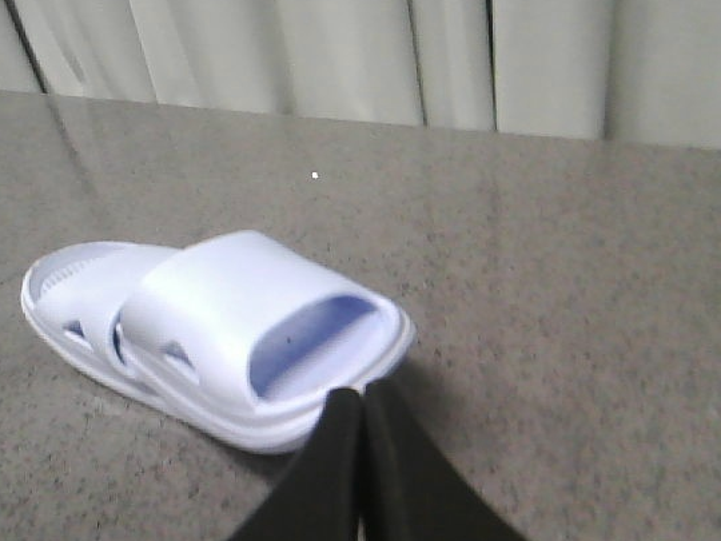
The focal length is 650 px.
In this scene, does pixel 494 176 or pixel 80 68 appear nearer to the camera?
pixel 494 176

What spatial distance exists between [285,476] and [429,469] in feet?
0.061

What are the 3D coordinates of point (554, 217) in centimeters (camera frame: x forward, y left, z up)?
(46.9, -14.0, 3.8)

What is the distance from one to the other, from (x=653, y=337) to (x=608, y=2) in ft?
0.973

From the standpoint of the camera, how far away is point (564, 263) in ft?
1.384

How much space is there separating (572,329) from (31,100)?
2.678ft

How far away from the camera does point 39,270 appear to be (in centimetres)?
42.8

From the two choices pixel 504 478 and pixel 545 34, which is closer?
pixel 504 478

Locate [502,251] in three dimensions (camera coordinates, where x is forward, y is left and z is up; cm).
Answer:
(44.3, -9.7, 1.3)

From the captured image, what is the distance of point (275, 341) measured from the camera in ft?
0.870

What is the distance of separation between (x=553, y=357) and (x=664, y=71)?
301 mm

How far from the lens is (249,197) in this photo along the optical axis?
56.5cm

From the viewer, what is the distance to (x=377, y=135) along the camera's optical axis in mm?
637

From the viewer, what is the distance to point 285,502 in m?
0.078

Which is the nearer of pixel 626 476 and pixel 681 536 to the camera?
pixel 681 536

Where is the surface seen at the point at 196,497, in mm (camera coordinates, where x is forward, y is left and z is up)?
(313, 77, -107)

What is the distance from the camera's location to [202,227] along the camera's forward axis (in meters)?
0.531

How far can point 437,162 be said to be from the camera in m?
0.569

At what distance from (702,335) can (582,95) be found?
0.277 m

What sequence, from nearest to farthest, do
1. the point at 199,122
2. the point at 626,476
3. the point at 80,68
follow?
the point at 626,476 < the point at 199,122 < the point at 80,68

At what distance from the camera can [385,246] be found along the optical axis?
0.469 metres

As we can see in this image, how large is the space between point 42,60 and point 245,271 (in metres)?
0.796

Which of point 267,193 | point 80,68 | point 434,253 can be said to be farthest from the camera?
point 80,68
